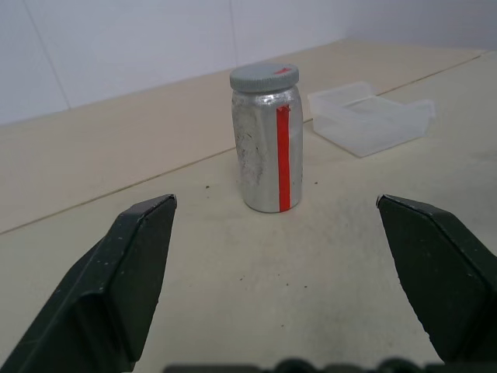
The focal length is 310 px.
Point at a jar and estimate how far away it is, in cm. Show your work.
Pixel: (269, 146)
Endpoints: (235, 140), (302, 134)
Size in the image = √((302 − 235)² + (140 − 134)²) = 67 px
Actual size ≈ 5.1 cm
Distance from the camera = focal length × actual size / size in the image = 310 × 5.1 / 67 = 23.6 cm
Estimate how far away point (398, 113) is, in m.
0.309
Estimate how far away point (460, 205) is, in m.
0.232
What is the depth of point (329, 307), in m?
0.171
